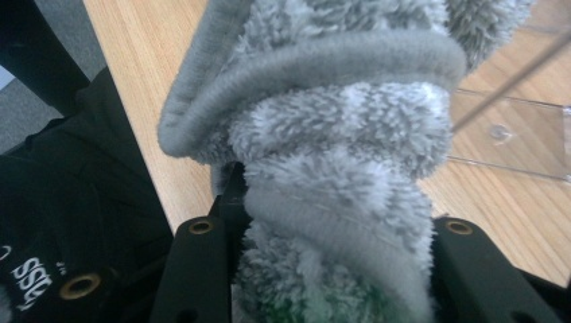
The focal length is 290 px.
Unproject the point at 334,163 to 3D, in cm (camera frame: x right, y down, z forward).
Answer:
(1.1, 0.1, 6.4)

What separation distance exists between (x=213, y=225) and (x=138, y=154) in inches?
8.94

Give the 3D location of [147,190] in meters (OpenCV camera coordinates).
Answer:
(-0.127, 0.027, 0.271)

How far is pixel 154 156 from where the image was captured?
177 mm

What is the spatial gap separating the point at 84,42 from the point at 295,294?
1199 mm

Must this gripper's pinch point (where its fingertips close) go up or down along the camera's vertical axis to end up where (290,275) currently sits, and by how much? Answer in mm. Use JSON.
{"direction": "down", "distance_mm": 20}

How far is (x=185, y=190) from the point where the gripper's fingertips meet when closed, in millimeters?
89

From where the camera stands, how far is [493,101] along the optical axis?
0.580 feet

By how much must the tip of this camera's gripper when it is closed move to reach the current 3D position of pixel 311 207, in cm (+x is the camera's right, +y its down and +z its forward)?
(-0.3, 0.4, -4.8)

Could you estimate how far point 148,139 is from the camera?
0.18m

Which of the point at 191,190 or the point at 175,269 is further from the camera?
the point at 191,190

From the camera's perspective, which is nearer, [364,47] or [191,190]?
[364,47]

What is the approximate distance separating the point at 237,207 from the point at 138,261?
210 mm

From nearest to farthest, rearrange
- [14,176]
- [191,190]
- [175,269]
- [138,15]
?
[175,269] → [191,190] → [138,15] → [14,176]

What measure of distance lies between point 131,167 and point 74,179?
0.04 metres

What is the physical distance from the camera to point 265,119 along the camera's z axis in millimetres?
69

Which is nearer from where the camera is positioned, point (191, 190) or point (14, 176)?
point (191, 190)

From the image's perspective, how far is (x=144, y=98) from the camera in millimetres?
189

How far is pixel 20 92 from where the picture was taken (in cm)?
91.9

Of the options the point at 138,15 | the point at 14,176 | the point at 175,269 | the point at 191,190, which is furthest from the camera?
the point at 14,176

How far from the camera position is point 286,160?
0.07 m

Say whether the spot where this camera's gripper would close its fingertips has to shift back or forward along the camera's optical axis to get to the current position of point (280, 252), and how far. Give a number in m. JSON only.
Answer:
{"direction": "back", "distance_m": 0.043}

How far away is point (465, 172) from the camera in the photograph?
16.5 centimetres

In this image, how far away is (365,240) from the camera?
0.06 m

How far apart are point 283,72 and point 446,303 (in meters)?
0.06

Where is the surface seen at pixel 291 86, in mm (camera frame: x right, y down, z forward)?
(2, -17, 69)
